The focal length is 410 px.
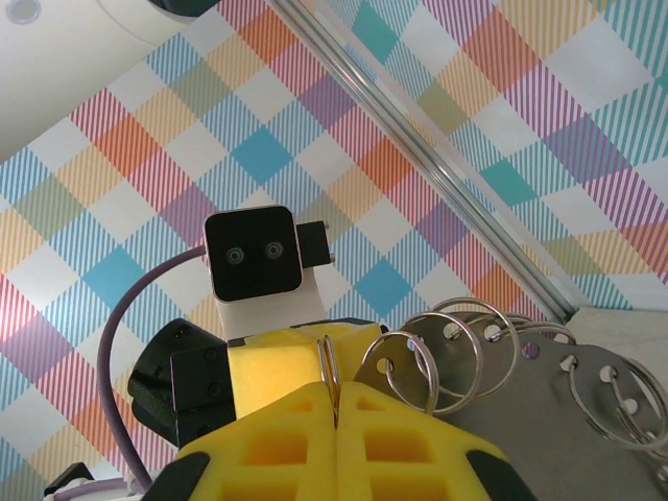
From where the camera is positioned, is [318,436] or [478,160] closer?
[318,436]

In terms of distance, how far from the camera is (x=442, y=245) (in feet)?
2.75

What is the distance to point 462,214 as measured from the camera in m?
0.84

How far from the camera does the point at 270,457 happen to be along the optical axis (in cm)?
7.1

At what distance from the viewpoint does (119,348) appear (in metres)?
0.72

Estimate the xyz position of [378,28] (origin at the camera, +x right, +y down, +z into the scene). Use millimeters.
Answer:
(83, -377, 687)

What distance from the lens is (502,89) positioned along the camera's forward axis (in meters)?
0.58

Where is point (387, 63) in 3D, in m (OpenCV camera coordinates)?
(0.105, -0.339, 0.733)

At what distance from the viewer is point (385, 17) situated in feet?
2.15

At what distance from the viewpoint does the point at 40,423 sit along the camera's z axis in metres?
0.69

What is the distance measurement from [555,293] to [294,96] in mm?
664

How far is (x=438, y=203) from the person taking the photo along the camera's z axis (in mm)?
844

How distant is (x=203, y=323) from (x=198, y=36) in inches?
21.66

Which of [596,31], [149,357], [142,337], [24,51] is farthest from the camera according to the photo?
[24,51]

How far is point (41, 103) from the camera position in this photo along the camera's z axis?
6.576 feet

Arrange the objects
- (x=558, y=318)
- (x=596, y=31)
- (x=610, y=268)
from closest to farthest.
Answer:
(x=596, y=31), (x=610, y=268), (x=558, y=318)

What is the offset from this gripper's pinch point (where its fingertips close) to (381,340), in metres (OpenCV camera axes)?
(0.014, -0.009, 0.028)

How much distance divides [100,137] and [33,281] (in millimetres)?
281

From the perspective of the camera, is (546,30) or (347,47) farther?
(347,47)

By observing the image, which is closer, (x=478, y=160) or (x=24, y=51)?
(x=478, y=160)

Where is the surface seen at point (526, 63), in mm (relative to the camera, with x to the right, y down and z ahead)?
(252, -241, 519)

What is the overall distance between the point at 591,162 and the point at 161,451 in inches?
32.17

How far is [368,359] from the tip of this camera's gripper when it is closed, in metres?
0.03

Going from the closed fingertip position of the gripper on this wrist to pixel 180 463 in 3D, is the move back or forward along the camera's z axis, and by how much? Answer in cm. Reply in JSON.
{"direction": "back", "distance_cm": 3.2}

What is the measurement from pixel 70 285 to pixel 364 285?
0.53 m

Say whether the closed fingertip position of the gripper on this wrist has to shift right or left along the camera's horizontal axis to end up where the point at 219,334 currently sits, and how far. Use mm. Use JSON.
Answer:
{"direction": "left", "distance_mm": 200}

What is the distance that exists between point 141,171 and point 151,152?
0.132ft
